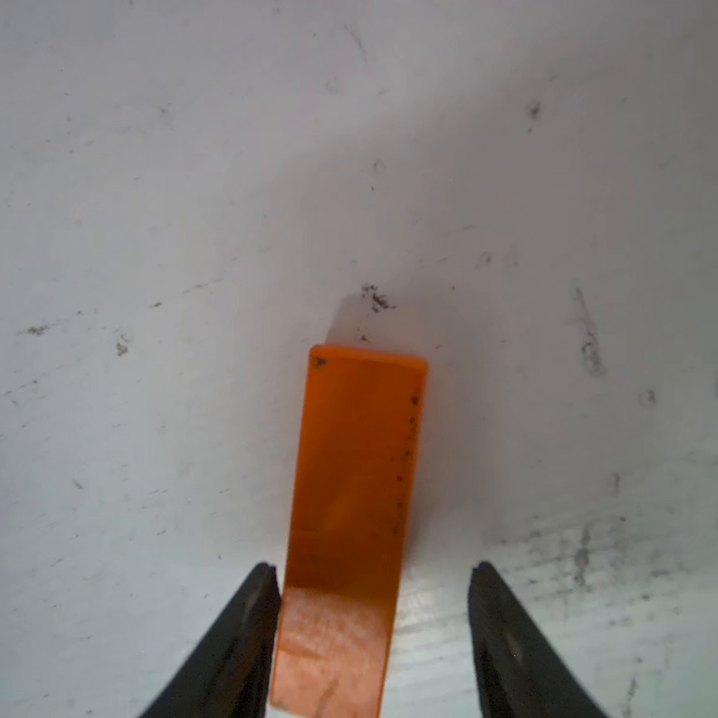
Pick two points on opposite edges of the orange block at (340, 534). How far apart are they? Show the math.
True size ≈ 2.9 cm
Edges: (291, 528), (403, 542)
Size in the image = √((403 - 291)² + (542 - 528)²) = 113 px
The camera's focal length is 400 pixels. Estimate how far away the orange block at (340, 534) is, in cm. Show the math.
Depth = focal length × true size / size in the image = 400 × 2.9 / 113 = 10.3 cm
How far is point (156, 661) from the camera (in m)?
0.123
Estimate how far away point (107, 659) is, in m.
0.125
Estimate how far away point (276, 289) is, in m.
0.112
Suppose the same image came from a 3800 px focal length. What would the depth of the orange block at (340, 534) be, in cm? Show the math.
Depth = focal length × true size / size in the image = 3800 × 2.9 / 113 = 97.5 cm
